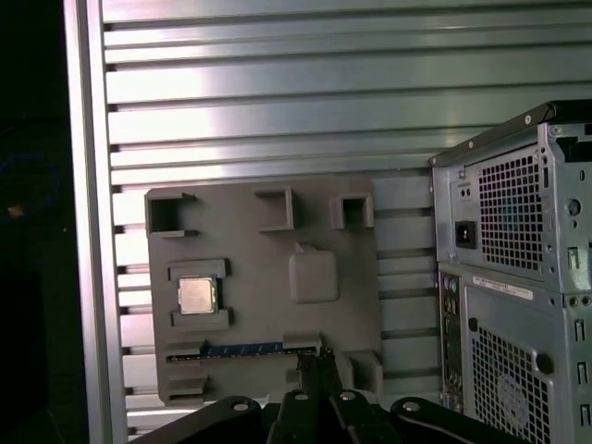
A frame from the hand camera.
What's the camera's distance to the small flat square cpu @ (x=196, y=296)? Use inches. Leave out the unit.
13.3
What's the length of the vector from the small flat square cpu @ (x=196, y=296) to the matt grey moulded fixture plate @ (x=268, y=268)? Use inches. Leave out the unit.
2.8
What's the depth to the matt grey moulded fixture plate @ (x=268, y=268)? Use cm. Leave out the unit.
35.2
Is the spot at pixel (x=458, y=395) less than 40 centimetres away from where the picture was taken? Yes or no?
yes
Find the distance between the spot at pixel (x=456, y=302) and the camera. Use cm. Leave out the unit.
31.7
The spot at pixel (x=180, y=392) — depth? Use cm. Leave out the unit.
32.8
